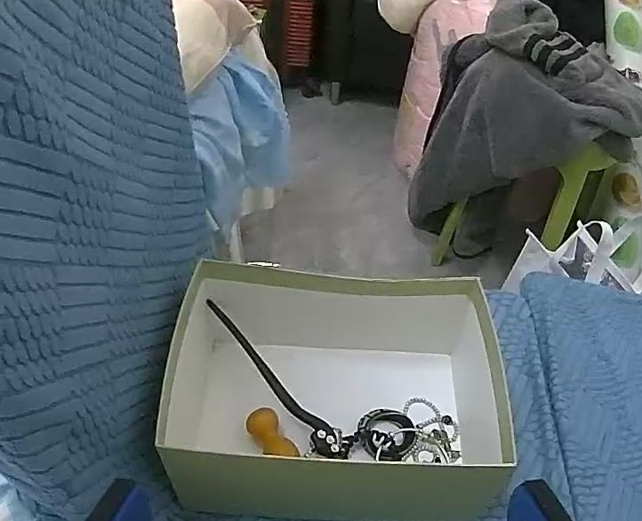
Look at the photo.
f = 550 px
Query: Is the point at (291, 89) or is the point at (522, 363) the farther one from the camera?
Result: The point at (291, 89).
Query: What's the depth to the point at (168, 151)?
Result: 42.9 centimeters.
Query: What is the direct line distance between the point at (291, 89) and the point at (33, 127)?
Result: 172.0 centimeters.
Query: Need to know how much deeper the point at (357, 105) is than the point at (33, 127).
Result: 159.6 centimeters.
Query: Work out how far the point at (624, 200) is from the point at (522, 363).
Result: 70.7 centimeters.
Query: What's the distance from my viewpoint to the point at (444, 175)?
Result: 111.7 centimeters.
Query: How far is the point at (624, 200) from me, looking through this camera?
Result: 102.8 centimeters.
